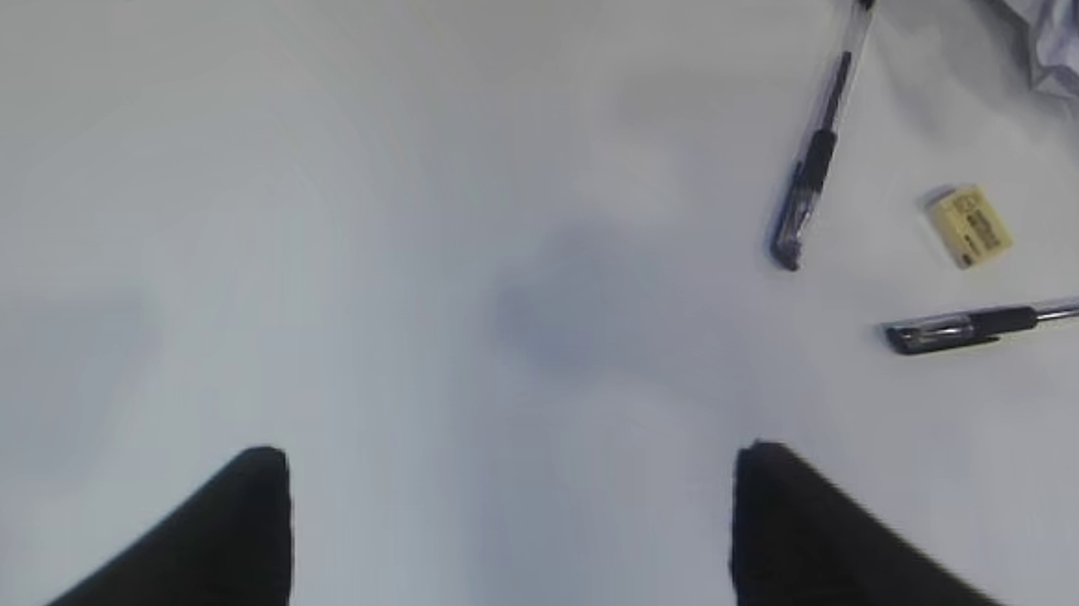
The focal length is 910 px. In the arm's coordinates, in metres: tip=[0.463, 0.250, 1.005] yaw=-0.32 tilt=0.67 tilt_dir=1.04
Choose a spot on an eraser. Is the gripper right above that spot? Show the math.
Eraser: pixel (970, 223)
Where the gripper would land: (401, 525)
Error right in the picture ≈ 0.242 m
Error up in the picture ≈ 0.131 m
Picture right, in the arm's axes = (cos(yaw), sin(yaw)) = (cos(-0.32), sin(-0.32)) = (0.949, -0.315)
Picture up, in the arm's axes = (-sin(yaw), cos(yaw)) = (0.315, 0.949)
Move = error right · picture right + error up · picture up = 0.242 · (0.949, -0.315) + 0.131 · (0.315, 0.949) = (0.271, 0.048) m
New position = tip + move = (0.463, 0.250) + (0.271, 0.048) = (0.734, 0.298) m
Length of the move = √(0.271² + 0.048²) = 0.275 m
Lined up (within 0.02 m)? 0.275 ≥ 0.02, so no
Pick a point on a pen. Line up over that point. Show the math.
Pen: pixel (822, 154)
Where the gripper would land: (401, 525)
Error right in the picture ≈ 0.178 m
Error up in the picture ≈ 0.160 m
Picture right, in the arm's axes = (cos(yaw), sin(yaw)) = (cos(-0.32), sin(-0.32)) = (0.949, -0.315)
Picture up, in the arm's axes = (-sin(yaw), cos(yaw)) = (0.315, 0.949)
Move = error right · picture right + error up · picture up = 0.178 · (0.949, -0.315) + 0.160 · (0.315, 0.949) = (0.219, 0.096) m
New position = tip + move = (0.463, 0.250) + (0.219, 0.096) = (0.682, 0.346) m
Length of the move = √(0.219² + 0.096²) = 0.239 m
Lined up to begin with (within 0.02 m)? 0.239 ≥ 0.02, so no
